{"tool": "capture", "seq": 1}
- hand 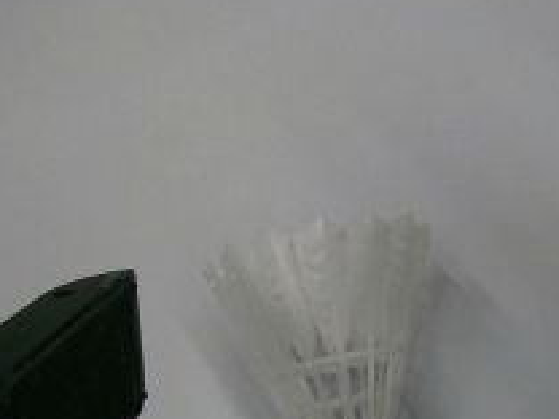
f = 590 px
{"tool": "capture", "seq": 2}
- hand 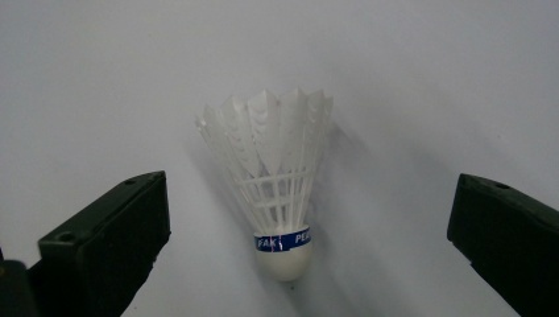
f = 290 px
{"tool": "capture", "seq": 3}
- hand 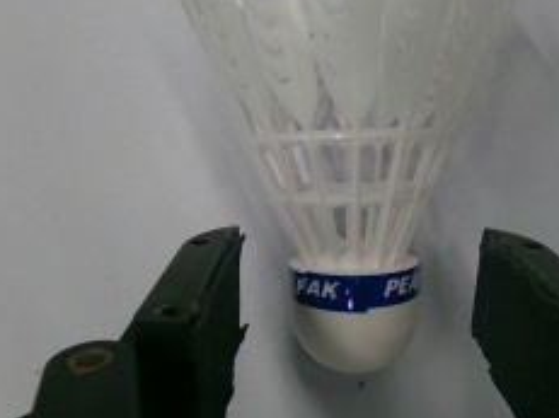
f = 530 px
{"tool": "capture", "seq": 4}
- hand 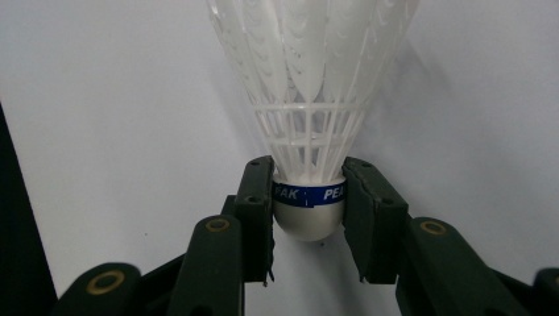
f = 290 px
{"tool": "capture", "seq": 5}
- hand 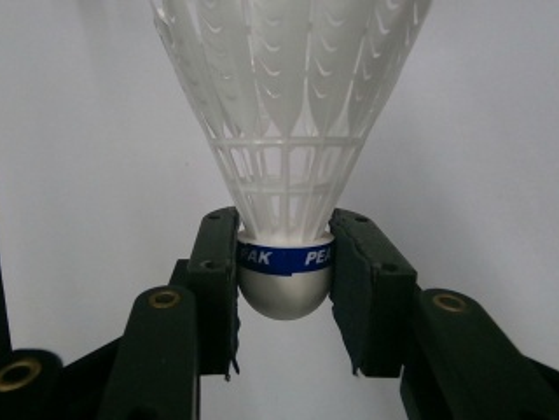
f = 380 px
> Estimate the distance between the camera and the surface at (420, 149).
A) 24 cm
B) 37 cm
A)
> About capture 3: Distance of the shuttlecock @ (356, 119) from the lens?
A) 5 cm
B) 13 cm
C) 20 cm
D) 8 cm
D)
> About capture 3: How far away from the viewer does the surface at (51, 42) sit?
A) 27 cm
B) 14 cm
B)
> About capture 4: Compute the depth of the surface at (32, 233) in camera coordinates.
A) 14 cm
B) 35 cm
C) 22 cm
A)
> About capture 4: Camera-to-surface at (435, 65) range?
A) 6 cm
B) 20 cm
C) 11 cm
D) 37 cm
C)
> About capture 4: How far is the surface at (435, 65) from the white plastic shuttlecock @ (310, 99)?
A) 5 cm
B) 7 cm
B)
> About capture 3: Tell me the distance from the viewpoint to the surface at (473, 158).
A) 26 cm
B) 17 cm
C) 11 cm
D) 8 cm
C)
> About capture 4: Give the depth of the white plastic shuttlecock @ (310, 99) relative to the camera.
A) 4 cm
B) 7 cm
B)
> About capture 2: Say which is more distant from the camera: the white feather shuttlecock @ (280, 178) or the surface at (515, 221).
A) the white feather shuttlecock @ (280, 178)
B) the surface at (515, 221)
A)
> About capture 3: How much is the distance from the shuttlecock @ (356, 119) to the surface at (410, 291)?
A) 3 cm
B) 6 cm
A)
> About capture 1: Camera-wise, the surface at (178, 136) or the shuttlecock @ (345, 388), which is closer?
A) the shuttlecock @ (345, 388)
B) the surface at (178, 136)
A)
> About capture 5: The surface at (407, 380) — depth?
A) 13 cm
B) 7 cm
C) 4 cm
B)
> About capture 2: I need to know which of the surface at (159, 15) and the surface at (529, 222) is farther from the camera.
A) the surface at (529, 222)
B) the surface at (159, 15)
B)
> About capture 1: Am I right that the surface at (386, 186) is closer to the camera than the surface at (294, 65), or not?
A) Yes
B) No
A)
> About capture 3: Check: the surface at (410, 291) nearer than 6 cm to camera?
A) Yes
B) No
B)
